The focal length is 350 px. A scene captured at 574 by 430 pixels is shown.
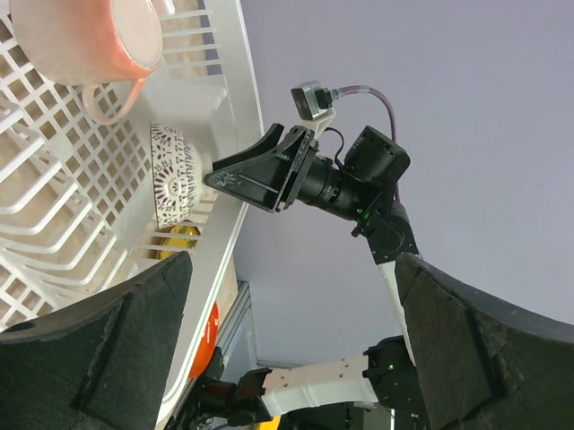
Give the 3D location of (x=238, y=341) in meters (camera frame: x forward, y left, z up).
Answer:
(0.874, 0.134, -0.316)

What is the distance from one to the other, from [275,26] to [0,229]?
57.0 centimetres

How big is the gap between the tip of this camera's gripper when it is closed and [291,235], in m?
0.691

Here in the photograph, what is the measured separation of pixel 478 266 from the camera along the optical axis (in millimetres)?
768

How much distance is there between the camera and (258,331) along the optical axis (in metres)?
1.002

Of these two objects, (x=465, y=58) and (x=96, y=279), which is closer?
(x=96, y=279)

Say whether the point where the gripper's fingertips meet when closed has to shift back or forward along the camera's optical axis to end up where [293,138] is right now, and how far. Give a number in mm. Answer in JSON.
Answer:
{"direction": "forward", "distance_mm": 226}

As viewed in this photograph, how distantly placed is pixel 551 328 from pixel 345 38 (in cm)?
67.0

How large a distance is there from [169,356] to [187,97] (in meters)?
0.414

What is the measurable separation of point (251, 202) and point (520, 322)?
325 mm

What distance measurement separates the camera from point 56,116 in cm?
33.0

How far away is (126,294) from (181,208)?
26.0 centimetres

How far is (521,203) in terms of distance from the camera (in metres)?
0.691

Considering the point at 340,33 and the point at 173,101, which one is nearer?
the point at 173,101

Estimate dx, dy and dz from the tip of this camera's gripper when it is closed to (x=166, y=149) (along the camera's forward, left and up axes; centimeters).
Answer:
(18.2, 12.0, 8.2)

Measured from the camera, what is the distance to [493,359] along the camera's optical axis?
76mm

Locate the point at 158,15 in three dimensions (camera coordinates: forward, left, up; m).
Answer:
(0.348, 0.134, 0.201)

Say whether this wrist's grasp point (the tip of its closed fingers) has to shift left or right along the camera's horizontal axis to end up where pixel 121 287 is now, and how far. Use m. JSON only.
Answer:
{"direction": "left", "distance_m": 0.052}

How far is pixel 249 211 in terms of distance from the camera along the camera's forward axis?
0.829m

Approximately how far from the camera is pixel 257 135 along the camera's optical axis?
523 millimetres

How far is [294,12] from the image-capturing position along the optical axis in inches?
25.21

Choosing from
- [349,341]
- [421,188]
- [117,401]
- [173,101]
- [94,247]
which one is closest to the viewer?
[117,401]

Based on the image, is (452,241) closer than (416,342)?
No

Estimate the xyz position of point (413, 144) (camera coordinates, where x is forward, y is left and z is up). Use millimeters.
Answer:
(687, -239, 140)

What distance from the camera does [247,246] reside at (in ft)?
2.882

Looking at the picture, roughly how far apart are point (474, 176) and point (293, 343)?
643 mm

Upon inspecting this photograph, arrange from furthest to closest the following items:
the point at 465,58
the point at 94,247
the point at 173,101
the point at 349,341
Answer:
the point at 349,341 → the point at 465,58 → the point at 173,101 → the point at 94,247
